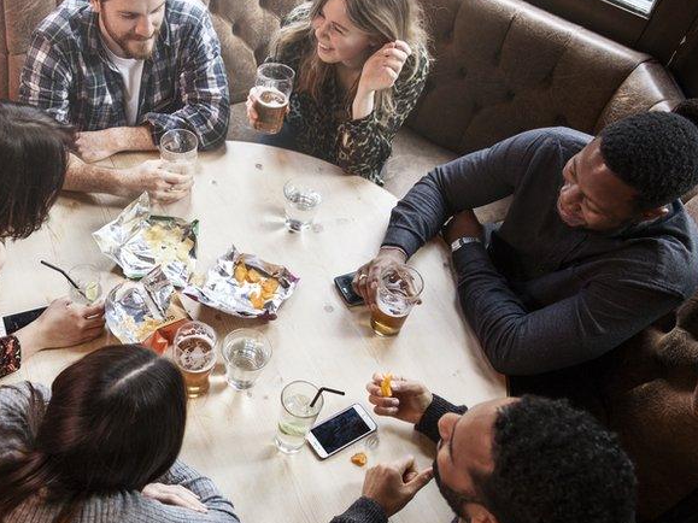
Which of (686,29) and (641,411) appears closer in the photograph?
(641,411)

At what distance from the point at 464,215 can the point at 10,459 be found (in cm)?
153

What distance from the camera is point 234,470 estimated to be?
4.47 ft

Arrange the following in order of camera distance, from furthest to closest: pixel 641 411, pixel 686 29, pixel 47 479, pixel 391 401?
1. pixel 686 29
2. pixel 641 411
3. pixel 391 401
4. pixel 47 479

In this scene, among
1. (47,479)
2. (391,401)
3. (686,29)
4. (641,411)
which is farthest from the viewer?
(686,29)

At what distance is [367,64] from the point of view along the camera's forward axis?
220cm

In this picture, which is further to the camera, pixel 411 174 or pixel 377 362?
pixel 411 174

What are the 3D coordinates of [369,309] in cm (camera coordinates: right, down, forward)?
(5, 13, 176)

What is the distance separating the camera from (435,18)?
2936 millimetres

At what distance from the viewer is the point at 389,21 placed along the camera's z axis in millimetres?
2230

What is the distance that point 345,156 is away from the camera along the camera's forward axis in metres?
2.29

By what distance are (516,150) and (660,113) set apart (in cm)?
45

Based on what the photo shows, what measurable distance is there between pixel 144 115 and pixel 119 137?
0.35 m

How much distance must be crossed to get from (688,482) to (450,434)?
1010 millimetres

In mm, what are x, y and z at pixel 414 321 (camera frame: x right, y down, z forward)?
(171, 164, 1775)

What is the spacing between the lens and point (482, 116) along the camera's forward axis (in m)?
3.02

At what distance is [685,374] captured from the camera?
1831 millimetres

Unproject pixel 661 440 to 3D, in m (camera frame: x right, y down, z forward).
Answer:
(0.85, 0.49, 1.89)

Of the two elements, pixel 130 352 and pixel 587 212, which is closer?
pixel 130 352

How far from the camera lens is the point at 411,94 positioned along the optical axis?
2436 mm

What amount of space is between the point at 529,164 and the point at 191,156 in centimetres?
104

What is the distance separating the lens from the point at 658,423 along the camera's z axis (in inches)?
74.0

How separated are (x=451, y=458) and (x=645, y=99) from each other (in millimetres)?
1823
